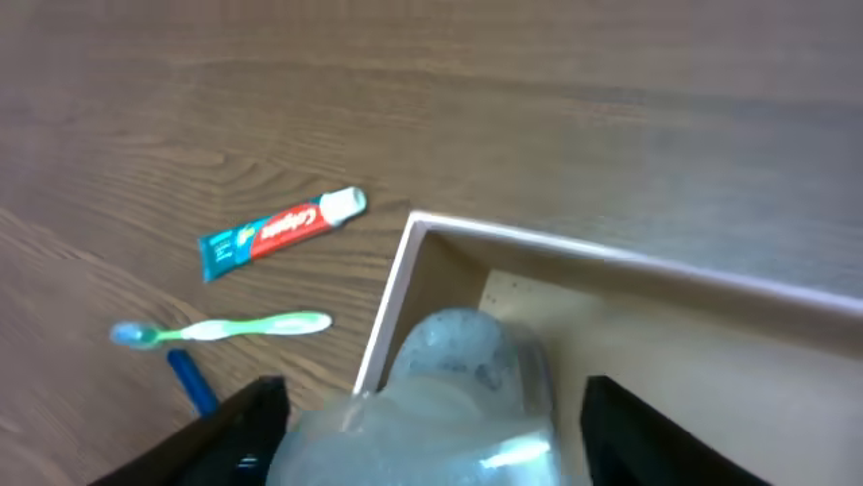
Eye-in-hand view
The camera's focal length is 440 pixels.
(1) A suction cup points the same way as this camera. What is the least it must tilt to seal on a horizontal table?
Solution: 27°.
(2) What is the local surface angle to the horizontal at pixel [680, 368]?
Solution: 2°.
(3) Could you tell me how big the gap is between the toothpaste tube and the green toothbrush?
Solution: 31 mm.
